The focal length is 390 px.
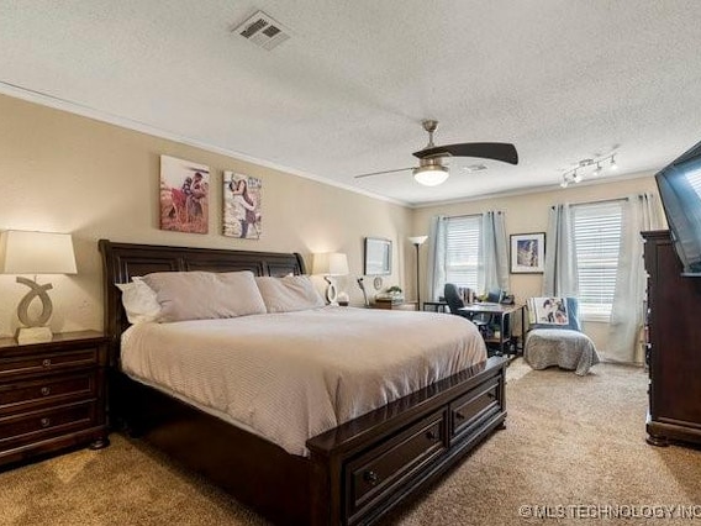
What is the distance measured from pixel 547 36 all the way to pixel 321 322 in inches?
88.1

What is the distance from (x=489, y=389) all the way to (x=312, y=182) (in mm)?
3453

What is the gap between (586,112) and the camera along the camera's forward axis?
3211 millimetres

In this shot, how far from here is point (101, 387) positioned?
2.78 m

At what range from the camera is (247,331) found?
2.37 m

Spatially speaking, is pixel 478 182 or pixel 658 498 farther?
pixel 478 182

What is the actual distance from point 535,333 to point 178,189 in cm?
452

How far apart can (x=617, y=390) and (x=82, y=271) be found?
16.9 feet

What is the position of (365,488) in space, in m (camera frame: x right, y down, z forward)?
(0.07, 1.02, 1.76)

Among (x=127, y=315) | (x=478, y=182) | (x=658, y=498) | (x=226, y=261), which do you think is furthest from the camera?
(x=478, y=182)

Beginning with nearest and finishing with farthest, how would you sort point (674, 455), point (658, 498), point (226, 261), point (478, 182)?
point (658, 498) → point (674, 455) → point (226, 261) → point (478, 182)

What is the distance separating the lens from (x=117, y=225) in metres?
3.34

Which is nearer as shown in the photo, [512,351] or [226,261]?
[226,261]

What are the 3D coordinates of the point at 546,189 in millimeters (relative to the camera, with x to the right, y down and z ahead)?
(2955, -1110, 5887)

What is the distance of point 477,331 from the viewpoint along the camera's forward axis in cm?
302

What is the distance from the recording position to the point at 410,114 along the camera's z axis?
10.5 feet

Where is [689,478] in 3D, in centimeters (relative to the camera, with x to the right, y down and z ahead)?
(200, 128, 231)

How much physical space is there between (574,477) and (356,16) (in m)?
2.89

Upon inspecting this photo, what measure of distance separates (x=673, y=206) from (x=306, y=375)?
2639 mm

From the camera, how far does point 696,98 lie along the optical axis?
2.93 m

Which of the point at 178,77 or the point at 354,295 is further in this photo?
the point at 354,295

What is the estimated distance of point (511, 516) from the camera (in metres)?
1.96

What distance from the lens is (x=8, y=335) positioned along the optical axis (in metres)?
2.74
